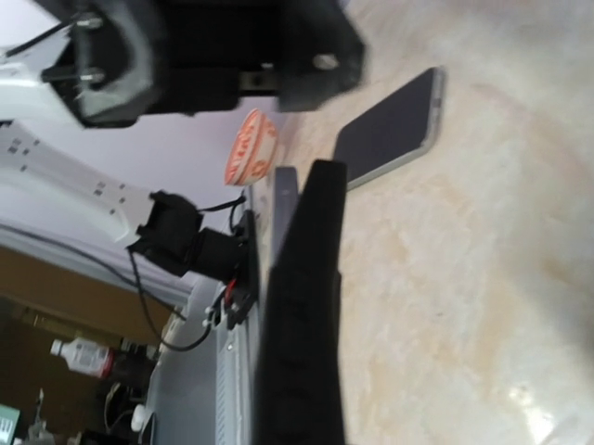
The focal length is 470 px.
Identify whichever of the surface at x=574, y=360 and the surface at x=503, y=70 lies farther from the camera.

the surface at x=503, y=70

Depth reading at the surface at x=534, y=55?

roughly 23.8 cm

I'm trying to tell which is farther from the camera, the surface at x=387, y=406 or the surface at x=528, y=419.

the surface at x=387, y=406

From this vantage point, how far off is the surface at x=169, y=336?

roughly 94.2 cm

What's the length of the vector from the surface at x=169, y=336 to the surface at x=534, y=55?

roughly 86.7 cm

